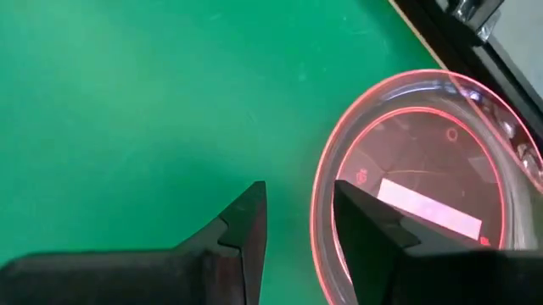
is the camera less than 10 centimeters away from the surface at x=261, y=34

no

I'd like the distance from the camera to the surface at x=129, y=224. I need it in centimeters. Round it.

Depth: 12 centimeters.

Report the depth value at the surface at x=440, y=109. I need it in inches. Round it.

Estimated at 6 inches.

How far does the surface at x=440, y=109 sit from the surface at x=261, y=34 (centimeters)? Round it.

Best guess: 11 centimeters.

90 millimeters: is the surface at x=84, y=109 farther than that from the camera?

yes

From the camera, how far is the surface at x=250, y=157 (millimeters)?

Somewhere near 134 millimeters.

